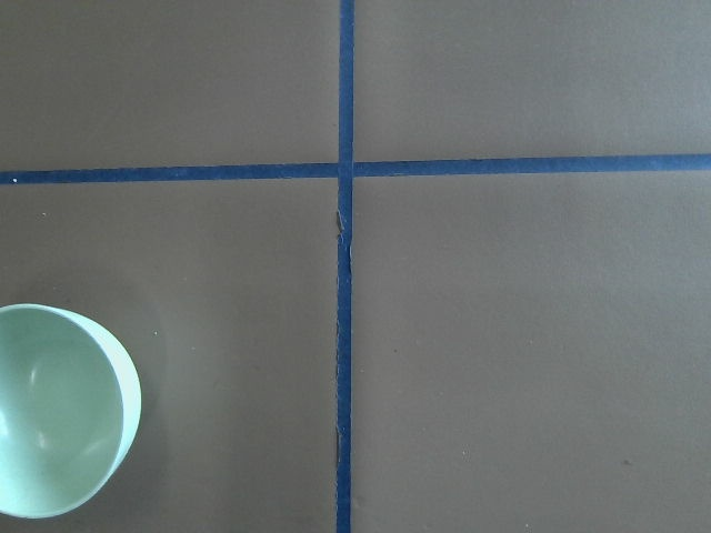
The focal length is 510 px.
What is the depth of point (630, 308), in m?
0.334
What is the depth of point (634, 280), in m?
0.334
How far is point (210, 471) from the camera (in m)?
0.368
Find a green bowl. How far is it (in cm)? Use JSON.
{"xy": [70, 388], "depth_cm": 37.3}
